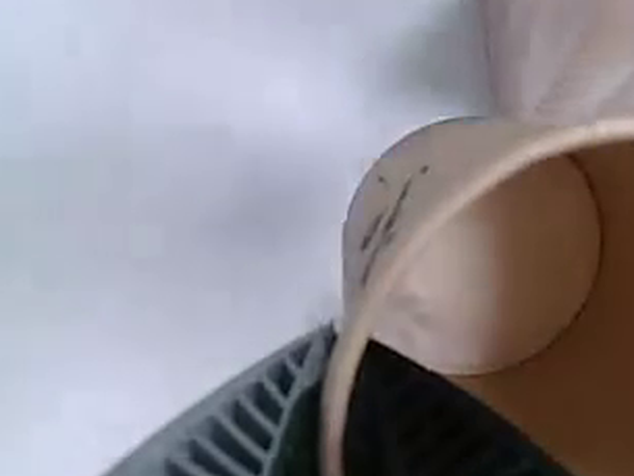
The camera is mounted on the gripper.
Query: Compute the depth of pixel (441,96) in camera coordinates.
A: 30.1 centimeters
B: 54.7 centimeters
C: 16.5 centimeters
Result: A
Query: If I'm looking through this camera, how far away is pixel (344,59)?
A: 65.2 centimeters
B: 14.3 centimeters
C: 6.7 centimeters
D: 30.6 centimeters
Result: D
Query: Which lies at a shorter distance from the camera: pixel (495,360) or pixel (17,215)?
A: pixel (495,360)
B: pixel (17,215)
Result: A
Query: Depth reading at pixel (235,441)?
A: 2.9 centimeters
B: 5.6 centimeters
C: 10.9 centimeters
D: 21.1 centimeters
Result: C
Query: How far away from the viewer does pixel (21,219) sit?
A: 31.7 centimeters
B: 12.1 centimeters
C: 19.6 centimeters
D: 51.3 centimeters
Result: A
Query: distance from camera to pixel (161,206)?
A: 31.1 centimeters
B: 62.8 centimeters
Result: A
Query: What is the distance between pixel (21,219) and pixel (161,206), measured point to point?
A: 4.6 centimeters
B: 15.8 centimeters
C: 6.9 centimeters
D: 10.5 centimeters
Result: A
